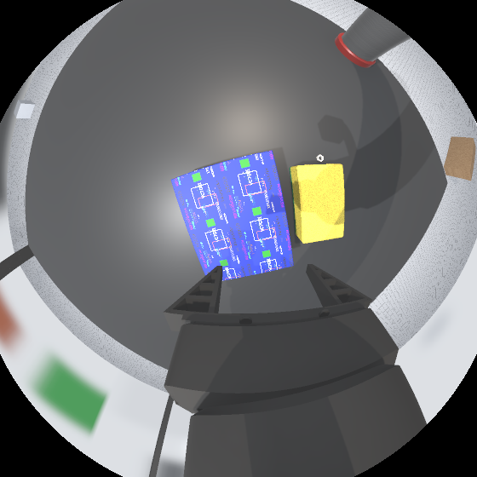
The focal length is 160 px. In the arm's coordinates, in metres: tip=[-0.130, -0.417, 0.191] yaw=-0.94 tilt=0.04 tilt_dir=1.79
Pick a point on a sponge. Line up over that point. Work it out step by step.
Sponge: at (318, 201)
Going straight down, the gripper lands at: (257, 227)
Gap right in the image ~ 0.081 m
Gap up in the image ~ 0.036 m
Image right, in the arm's axes = (cos(yaw), sin(yaw)) = (cos(-0.94), sin(-0.94)) = (0.590, -0.808)
Image up, in the arm's axes = (-sin(yaw), cos(yaw)) = (0.808, 0.590)
Move = gap right * image right + gap up * image up = 0.081 * (0.590, -0.808) + 0.036 * (0.808, 0.590) = (0.077, -0.044) m
Target = tip + move = (-0.130, -0.417) + (0.077, -0.044) = (-0.053, -0.461) m
Length of the move = sqrt(0.077**2 + (-0.044)**2) = 0.089 m
Lined up before the move (within 0.02 m)? 0.089 >= 0.02, so no
